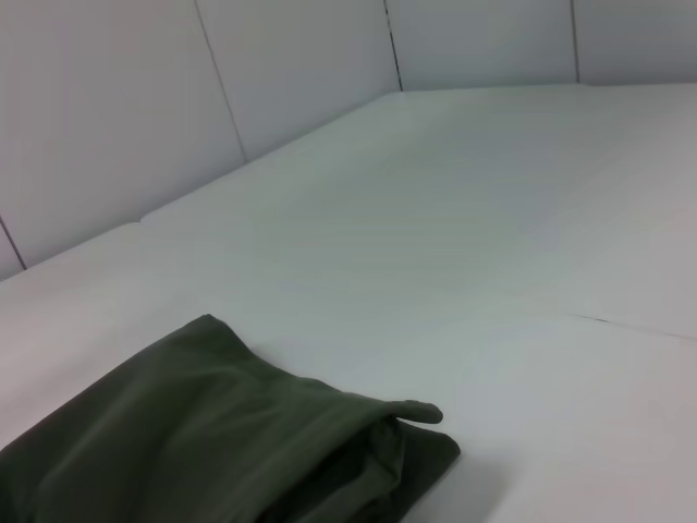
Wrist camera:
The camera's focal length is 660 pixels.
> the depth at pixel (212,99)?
105.6 cm
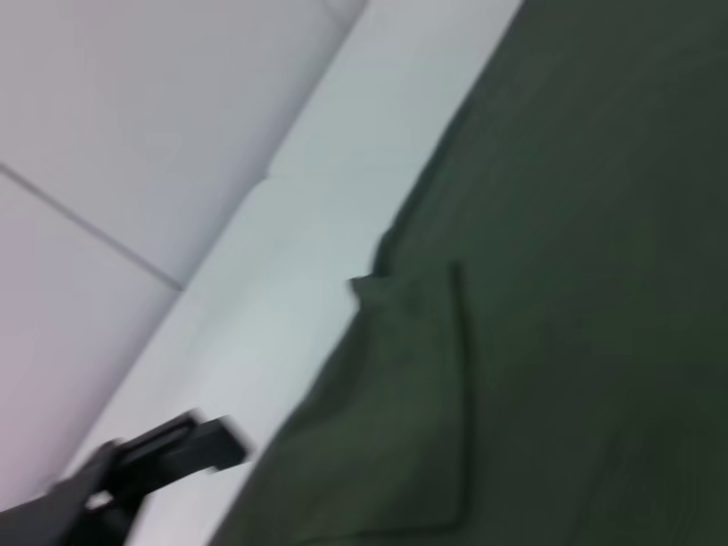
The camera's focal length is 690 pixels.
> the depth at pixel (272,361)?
57.3 cm
